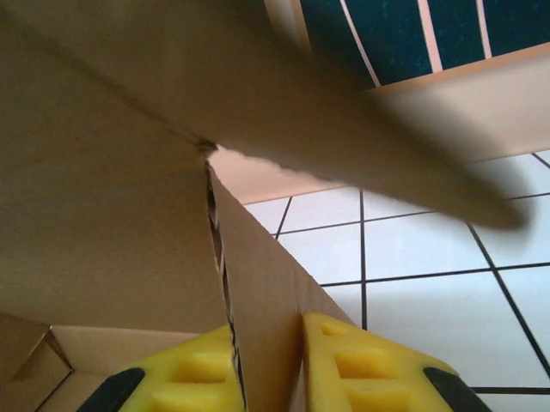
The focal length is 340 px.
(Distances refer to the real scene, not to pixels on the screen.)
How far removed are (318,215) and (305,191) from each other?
3.12 inches

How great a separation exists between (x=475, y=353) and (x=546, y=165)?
27.1 cm

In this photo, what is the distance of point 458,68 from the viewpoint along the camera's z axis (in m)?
0.405

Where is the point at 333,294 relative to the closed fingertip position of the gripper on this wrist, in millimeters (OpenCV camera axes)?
(48, 38, 196)

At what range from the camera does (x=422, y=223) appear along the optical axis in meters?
0.340

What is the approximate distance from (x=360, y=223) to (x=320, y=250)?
5.8 centimetres

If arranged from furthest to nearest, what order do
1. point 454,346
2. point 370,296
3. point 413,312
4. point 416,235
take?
point 416,235 > point 370,296 > point 413,312 > point 454,346

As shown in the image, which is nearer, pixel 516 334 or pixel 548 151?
pixel 516 334

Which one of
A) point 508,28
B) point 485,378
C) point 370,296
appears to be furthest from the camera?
point 508,28

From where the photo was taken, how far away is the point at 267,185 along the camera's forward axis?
1.748 ft

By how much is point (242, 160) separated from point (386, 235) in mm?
265

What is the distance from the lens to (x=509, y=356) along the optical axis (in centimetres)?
19.9

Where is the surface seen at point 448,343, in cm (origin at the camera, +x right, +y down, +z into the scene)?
(11.2, 8.7, 21.8)

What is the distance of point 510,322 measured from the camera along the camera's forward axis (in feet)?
0.714

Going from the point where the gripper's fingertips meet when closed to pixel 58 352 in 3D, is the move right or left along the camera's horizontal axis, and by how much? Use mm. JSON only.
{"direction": "left", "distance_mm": 182}

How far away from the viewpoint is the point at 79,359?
0.907 ft

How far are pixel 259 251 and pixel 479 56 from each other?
441 millimetres

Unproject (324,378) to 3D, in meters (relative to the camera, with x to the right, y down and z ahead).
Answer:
(0.009, 0.030, 0.060)

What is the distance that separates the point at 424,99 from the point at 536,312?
0.296m

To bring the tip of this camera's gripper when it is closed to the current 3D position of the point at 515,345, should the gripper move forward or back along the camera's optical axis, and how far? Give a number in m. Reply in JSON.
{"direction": "forward", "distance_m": 0.111}

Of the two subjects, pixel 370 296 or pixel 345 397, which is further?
pixel 370 296

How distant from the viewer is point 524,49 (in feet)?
1.257

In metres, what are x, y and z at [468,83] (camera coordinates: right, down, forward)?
(0.237, -0.154, 0.410)

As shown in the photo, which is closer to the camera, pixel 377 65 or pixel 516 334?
pixel 516 334

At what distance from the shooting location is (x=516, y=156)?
0.398 m

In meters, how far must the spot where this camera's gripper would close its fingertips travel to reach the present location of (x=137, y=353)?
0.190

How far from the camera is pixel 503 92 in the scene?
0.406m
